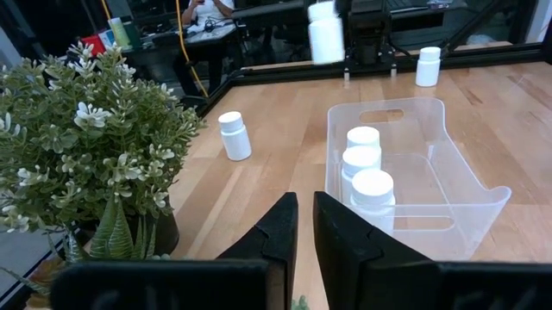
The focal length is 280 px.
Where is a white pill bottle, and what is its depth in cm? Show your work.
Location: (326, 25)
Edge pixels: (308, 34), (343, 30)
Size in pixels = √((343 - 308)² + (34 - 30)²) = 35 px
Real size ≈ 4.3 cm
Distance = focal length · real size / size in pixels = 280 · 4.3 / 35 = 34.4 cm
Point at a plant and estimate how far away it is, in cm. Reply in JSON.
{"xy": [98, 133], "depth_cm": 20.9}
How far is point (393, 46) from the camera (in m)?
0.711
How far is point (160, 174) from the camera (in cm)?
22.2
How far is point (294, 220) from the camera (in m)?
0.080
